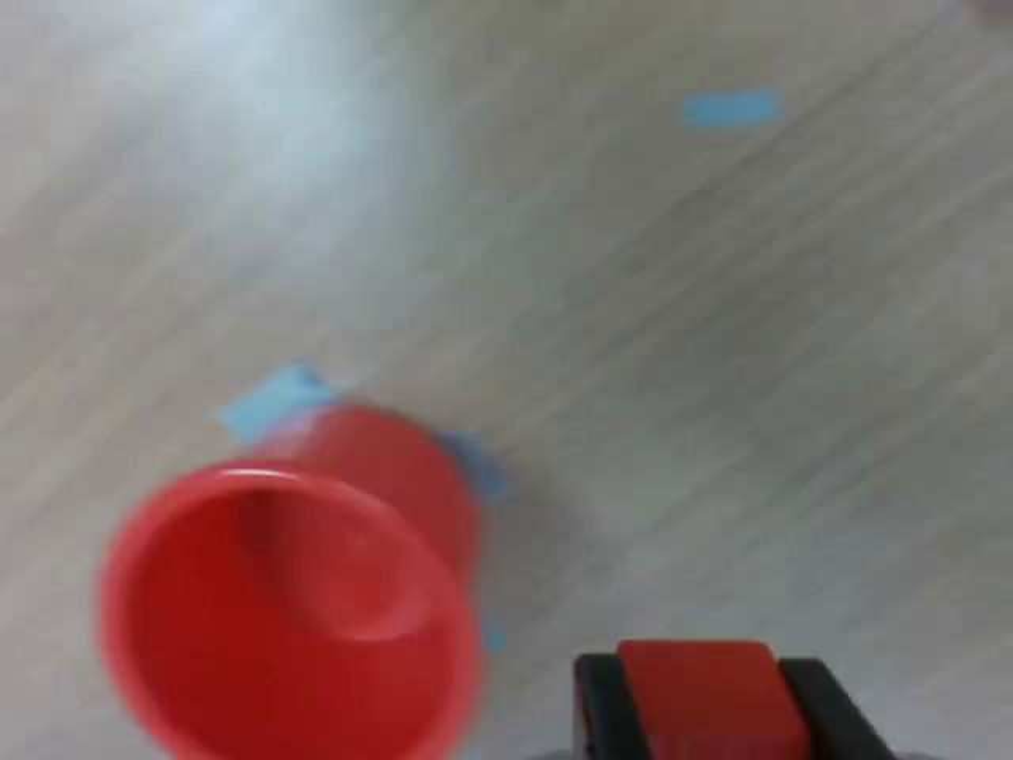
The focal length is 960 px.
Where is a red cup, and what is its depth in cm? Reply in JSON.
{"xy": [287, 618], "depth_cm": 31.1}
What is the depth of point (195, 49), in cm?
26.8
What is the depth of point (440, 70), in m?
0.263
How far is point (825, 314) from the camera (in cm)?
27.1
